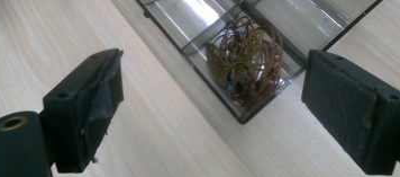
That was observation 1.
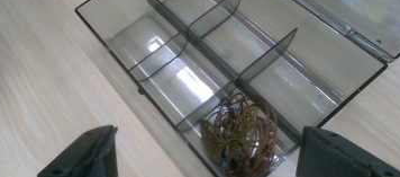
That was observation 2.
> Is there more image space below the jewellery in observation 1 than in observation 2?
yes
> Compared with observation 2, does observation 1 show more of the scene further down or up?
down
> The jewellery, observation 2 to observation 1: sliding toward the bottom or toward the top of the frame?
toward the top
